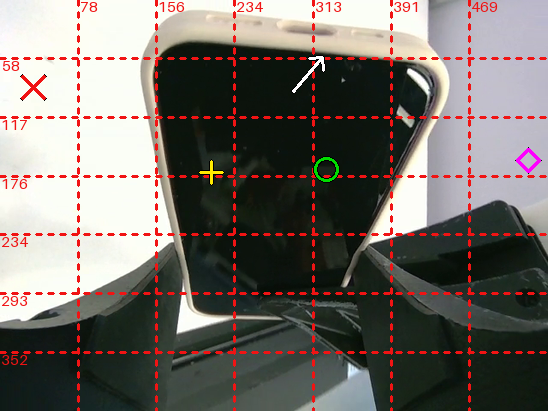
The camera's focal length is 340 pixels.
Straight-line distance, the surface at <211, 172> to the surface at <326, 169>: 3.4cm.
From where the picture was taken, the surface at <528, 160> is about 74.6cm away.
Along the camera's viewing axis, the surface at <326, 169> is 9.9cm out.
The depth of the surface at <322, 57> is 7.3cm.
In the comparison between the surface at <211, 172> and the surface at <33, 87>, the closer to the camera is the surface at <211, 172>.
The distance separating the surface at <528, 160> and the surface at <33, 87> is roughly 90.1cm.
